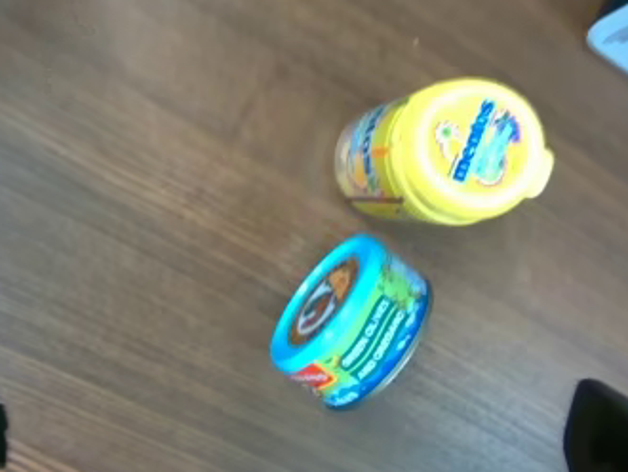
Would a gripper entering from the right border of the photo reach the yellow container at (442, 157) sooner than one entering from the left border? yes
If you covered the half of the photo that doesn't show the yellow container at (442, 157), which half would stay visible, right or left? right
